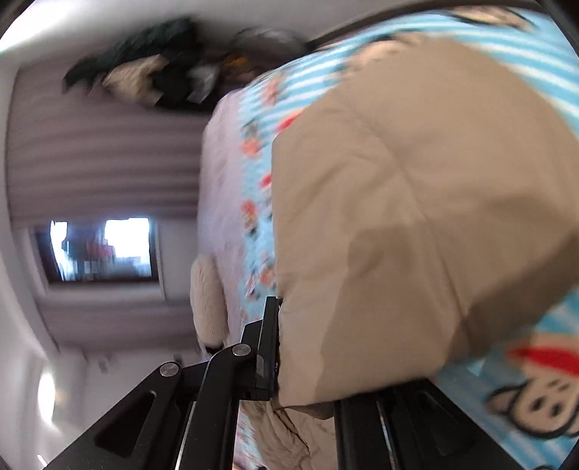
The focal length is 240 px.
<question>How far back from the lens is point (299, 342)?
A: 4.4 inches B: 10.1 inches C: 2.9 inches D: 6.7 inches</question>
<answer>C</answer>
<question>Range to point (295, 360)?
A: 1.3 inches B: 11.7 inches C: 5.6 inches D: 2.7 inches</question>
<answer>D</answer>
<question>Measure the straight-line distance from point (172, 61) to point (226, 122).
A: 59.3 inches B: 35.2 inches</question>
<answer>B</answer>
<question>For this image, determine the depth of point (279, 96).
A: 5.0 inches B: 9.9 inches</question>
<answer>B</answer>
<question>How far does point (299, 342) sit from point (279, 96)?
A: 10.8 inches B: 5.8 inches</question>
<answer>A</answer>
